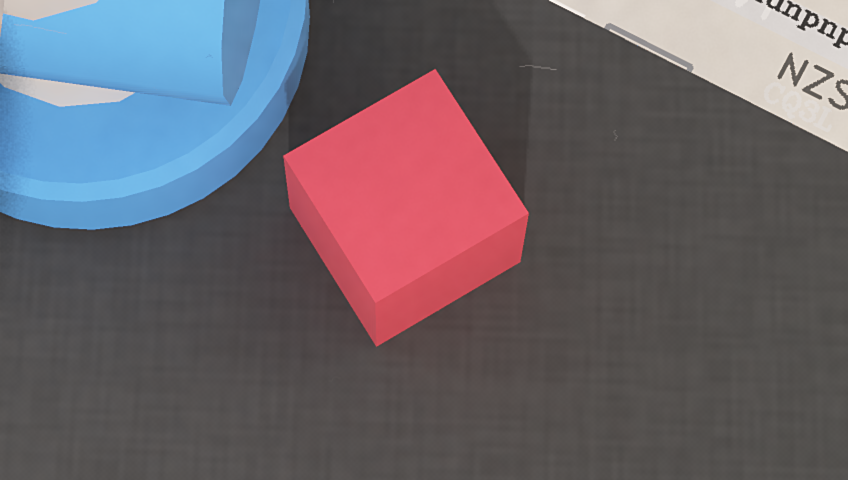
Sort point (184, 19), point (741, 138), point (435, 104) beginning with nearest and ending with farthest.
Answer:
point (184, 19)
point (435, 104)
point (741, 138)

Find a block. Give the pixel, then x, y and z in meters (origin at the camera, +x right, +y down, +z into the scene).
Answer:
[406, 207], at (-0.005, -0.009, 0.709)

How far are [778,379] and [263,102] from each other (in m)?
0.165

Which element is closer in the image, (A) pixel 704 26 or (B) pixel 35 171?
(B) pixel 35 171

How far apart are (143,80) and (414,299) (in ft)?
0.348

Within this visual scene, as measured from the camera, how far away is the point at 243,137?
73.6 cm

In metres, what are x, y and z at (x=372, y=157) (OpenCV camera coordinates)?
(-0.014, -0.022, 0.713)

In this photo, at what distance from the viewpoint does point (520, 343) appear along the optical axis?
2.456 ft

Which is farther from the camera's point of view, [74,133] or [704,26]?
[704,26]

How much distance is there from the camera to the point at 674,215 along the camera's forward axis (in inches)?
29.91

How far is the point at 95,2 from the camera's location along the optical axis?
0.643 meters

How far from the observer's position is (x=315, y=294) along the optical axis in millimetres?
752

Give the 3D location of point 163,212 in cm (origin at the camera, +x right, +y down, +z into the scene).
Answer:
(-7.4, -0.8, 75.0)

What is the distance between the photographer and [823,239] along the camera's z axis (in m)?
0.758

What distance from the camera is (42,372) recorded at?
744mm

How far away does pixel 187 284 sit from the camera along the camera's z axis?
0.752 meters

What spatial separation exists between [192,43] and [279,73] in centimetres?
9.1

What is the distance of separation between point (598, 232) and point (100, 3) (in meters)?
0.182
